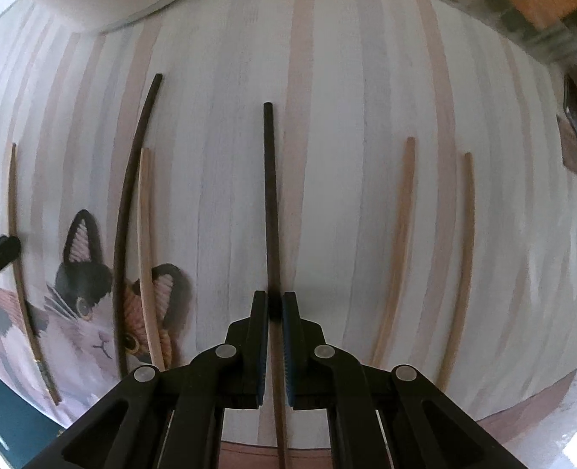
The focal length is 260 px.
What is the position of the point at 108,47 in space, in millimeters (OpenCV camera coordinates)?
(-119, -127, 112)

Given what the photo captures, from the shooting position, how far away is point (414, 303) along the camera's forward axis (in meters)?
0.130

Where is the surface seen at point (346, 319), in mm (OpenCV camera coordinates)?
(30, 43, 129)

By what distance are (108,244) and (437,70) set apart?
0.725 feet

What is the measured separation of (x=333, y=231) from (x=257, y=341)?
0.211 ft

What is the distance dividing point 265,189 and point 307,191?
0.020 metres

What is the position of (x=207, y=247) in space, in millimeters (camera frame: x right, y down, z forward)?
(-40, 6, 125)

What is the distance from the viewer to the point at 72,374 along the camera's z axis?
0.422 feet

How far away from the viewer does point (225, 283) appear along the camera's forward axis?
12.6cm

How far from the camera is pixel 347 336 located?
0.130m

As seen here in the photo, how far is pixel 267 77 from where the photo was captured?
118mm

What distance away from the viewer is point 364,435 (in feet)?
0.146

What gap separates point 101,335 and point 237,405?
122mm

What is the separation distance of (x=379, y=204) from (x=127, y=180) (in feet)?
0.433

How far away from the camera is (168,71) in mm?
116

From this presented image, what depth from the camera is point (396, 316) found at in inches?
5.11

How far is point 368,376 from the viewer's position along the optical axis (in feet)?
0.232

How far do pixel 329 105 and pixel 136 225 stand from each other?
11.8 centimetres
